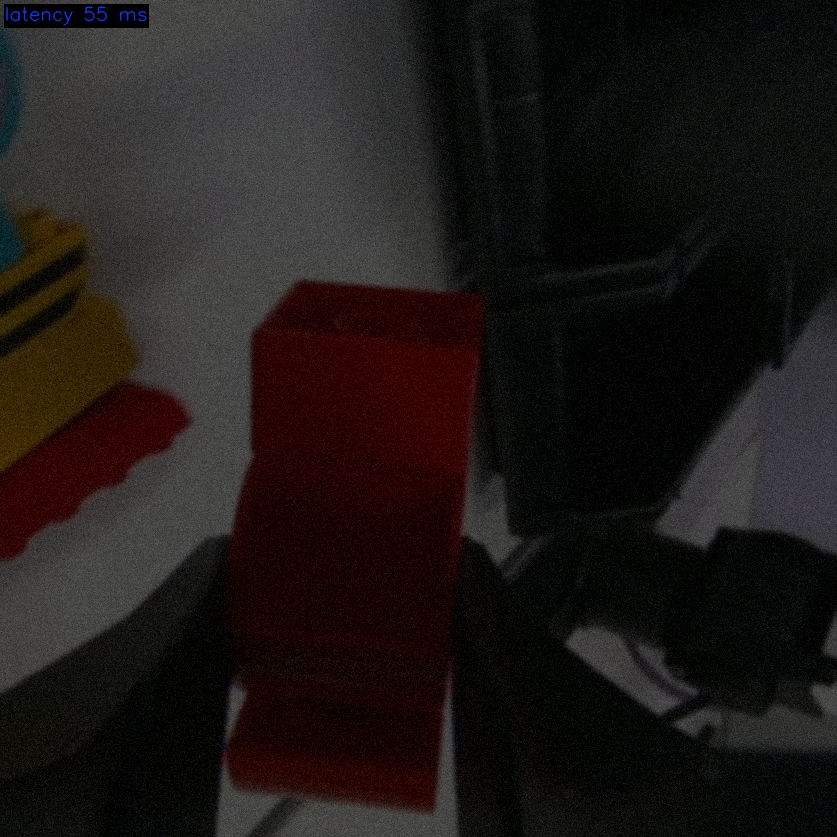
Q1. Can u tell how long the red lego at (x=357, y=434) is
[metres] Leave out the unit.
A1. 0.075

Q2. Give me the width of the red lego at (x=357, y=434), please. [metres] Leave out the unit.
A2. 0.031

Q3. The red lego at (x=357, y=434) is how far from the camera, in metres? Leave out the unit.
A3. 0.135

